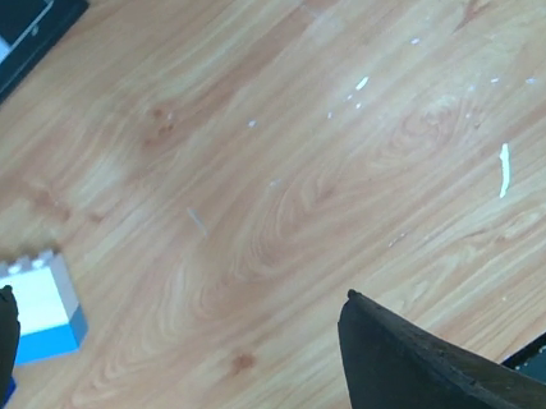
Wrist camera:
Prompt: Point 508,243 or point 53,110, which one's closer?
Response: point 53,110

Prompt: Report the depth value at point 223,95. In centimetres, please.
Response: 34.3

Prompt: Find out if point 498,160 is farther than 19 cm from the camera
True or false?
Response: true

Prompt: what is distance of point 19,361 to the camera
In centimetres, please.
Response: 32.6

Prompt: Tell me the distance from the viewpoint to point 100,381. In centimetres, please.
Response: 36.9

Prompt: what's the real distance point 466,74 to point 508,243
In centimetres, please.
Response: 11.3

Prompt: dist point 53,110 to point 223,95? In centimetres, please.
Response: 10.6

Prompt: Report the depth value at point 466,74. In centimetres, please.
Response: 35.9

